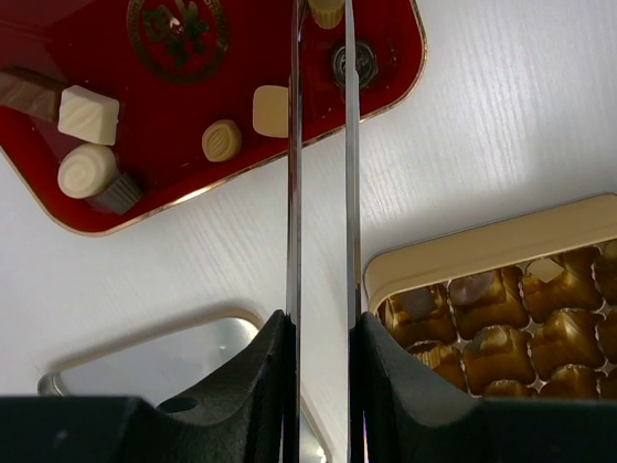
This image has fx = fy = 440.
what's the side-to-side gap from the fingers to the chocolate at pixel (21, 91)
A. right by 164 mm
B. left by 164 mm
B. left by 164 mm
what's the side-to-side gap from the fingers to the red tray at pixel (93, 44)
A. left by 128 mm
B. right by 128 mm
A. left by 128 mm
tcp to the chocolate at pixel (21, 91) along the approach axis, how far
A. 442 mm
B. 250 mm
C. 142 mm
D. 80 mm
C. 142 mm
remaining fingertip advance to the red tray?
A. 166 mm
B. 117 mm
C. 83 mm
A. 166 mm
